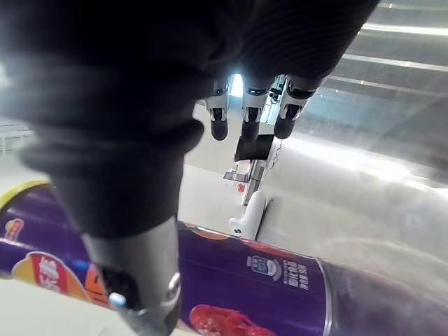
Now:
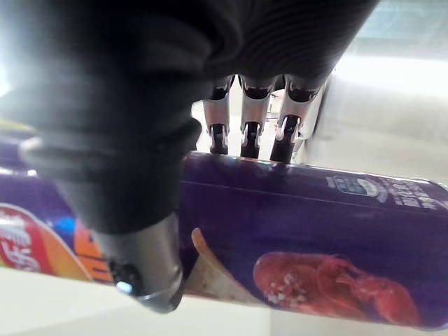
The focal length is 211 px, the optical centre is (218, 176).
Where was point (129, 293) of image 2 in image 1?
on the gripper
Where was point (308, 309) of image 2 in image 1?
out of view
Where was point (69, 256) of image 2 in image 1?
moved
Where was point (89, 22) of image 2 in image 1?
on the gripper
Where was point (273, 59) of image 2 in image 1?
on the gripper
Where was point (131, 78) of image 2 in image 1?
on the gripper
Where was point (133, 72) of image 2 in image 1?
on the gripper
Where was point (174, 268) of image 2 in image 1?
on the gripper
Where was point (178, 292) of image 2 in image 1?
on the gripper
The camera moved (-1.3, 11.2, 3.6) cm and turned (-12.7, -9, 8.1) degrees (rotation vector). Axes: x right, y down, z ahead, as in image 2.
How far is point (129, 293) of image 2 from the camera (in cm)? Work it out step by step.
Same point in image 1: it moves with the camera, so can't triangulate
Depth by eye: about 7.2 cm
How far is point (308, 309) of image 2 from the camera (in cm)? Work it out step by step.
Same point in image 1: out of view, so can't triangulate
Depth by eye: about 9.0 cm
